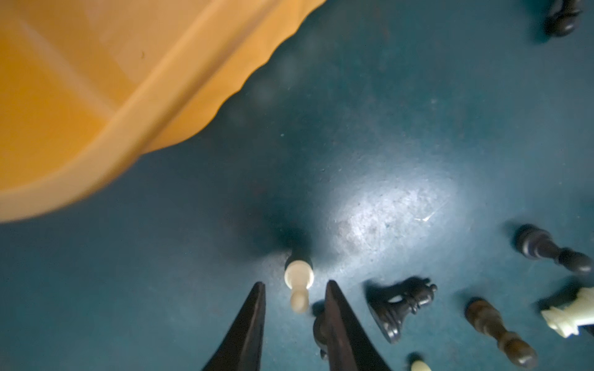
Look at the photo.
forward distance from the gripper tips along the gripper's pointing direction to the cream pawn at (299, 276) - 12 millimetres
